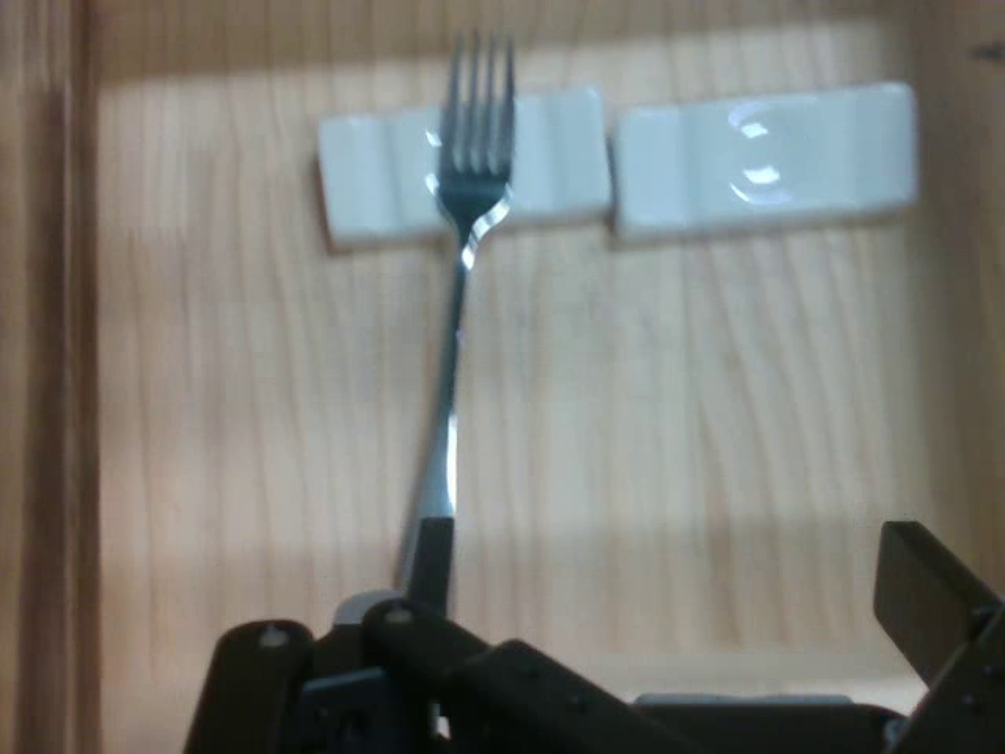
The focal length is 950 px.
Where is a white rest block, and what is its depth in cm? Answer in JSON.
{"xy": [730, 164], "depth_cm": 34.5}
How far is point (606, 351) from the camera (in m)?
0.357
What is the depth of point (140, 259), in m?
0.370
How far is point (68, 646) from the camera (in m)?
0.343
